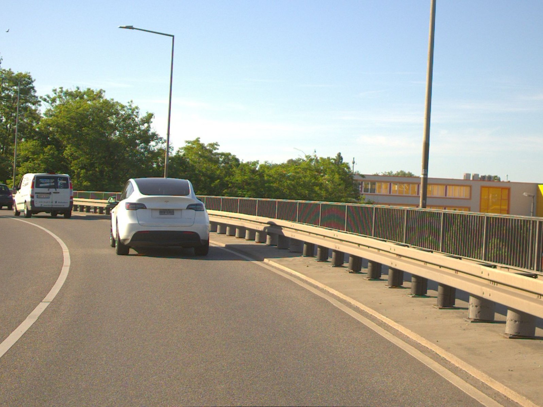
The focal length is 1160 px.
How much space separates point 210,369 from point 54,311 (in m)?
4.54

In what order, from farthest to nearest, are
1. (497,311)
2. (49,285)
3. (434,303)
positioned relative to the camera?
(49,285) → (434,303) → (497,311)

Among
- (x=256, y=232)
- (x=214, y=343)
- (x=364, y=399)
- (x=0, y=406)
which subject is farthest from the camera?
(x=256, y=232)

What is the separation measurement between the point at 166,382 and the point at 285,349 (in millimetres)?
2115

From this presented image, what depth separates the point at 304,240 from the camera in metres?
24.1

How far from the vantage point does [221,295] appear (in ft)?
51.7

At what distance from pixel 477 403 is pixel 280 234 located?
18343 millimetres

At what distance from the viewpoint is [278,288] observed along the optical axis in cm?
1690

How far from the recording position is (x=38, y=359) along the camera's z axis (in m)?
9.92

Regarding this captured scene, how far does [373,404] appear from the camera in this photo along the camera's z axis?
27.1ft

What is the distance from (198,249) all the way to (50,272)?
4.78m

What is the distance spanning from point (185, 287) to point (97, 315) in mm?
3634

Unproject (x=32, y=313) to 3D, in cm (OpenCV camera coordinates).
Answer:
(-274, 125, 1334)

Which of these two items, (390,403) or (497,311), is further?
(497,311)

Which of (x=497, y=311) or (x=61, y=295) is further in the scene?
(x=61, y=295)

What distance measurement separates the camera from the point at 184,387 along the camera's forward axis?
8699 mm

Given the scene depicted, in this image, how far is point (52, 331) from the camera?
1167 cm

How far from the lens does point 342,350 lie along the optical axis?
10826mm

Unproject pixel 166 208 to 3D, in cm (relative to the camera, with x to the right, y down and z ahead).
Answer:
(-207, 9, 2306)

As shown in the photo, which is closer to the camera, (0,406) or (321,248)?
(0,406)

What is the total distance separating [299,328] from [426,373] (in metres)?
3.13

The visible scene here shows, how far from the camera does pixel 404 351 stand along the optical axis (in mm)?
10742

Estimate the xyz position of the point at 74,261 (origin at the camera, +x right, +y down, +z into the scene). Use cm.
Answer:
(-366, 107, 2159)
